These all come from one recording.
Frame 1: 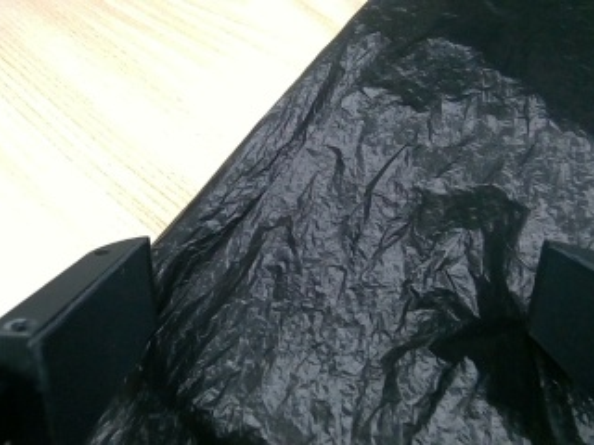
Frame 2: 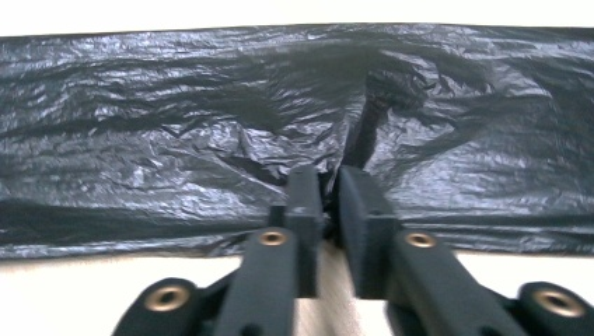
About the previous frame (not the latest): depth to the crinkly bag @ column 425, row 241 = 10 centimetres
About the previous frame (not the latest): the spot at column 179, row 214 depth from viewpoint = 11 centimetres
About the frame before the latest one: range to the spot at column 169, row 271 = 10 centimetres
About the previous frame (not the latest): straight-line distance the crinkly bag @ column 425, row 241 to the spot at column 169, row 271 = 7 centimetres
